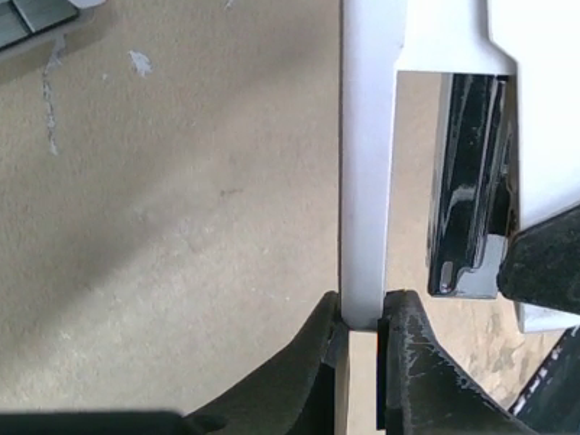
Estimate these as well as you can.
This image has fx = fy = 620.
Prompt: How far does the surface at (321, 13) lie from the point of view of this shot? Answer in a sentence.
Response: Relative to the camera, the surface at (321, 13) sits at a depth of 0.220 m.

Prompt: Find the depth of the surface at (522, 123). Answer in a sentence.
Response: In camera coordinates, the surface at (522, 123) has a depth of 0.096 m.

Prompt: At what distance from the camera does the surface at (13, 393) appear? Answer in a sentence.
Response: The camera sees the surface at (13, 393) at a depth of 0.173 m.

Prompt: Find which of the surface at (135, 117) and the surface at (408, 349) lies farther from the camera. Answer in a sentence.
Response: Measured from the camera, the farther of the surface at (135, 117) and the surface at (408, 349) is the surface at (135, 117).

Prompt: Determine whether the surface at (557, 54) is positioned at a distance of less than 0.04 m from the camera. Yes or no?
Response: No.

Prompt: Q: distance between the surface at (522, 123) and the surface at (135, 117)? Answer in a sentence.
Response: The real-world distance between the surface at (522, 123) and the surface at (135, 117) is approximately 0.120 m.

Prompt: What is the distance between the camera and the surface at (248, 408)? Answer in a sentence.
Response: The distance from the camera to the surface at (248, 408) is 0.082 m.

